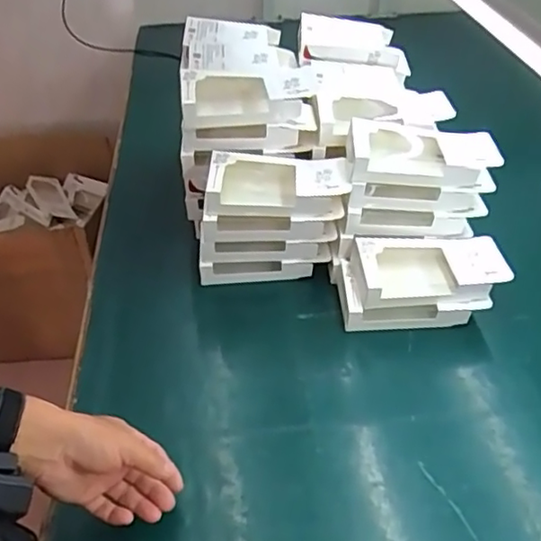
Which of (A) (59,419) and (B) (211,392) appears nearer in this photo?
(A) (59,419)

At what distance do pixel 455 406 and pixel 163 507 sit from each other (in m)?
0.356

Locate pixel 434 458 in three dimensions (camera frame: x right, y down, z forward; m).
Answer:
(0.180, 0.206, 0.677)

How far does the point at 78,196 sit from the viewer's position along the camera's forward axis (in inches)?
74.75

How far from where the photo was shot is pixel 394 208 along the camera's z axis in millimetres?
826

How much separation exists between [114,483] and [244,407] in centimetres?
18.8

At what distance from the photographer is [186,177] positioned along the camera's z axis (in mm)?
904

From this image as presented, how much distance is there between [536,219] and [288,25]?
3.209 ft

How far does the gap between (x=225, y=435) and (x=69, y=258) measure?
1.047 m

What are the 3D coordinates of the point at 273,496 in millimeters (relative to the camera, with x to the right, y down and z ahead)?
(3, 239, 652)

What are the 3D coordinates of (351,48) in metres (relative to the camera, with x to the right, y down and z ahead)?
(0.132, -0.358, 0.988)

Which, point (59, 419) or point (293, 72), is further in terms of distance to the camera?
point (293, 72)

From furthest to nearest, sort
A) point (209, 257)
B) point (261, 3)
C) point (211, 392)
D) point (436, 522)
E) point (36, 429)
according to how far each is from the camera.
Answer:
1. point (261, 3)
2. point (209, 257)
3. point (211, 392)
4. point (436, 522)
5. point (36, 429)

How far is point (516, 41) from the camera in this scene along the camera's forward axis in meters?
0.496

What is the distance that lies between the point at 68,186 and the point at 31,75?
0.344m

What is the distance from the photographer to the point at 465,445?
68.8 centimetres

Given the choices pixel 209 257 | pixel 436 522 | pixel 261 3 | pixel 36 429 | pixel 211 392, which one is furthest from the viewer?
pixel 261 3

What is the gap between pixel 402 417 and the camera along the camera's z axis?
0.720 metres

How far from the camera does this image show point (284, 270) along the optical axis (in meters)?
0.890

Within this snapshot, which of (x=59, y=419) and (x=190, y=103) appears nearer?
(x=59, y=419)

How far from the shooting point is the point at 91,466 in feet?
1.802

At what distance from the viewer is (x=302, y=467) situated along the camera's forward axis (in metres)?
0.678

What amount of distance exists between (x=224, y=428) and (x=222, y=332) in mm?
191
